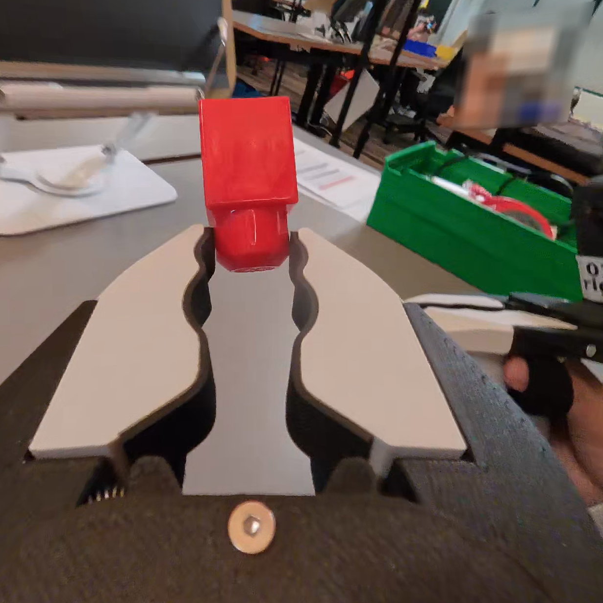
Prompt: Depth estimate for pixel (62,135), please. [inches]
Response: about 20.4 inches

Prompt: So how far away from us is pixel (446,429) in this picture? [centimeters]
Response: about 7.1 centimeters

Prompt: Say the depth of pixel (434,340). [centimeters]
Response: about 8.7 centimeters

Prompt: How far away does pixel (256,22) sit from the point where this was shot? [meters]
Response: about 2.329 meters

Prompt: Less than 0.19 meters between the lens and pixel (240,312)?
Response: no

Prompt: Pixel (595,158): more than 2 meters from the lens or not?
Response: no

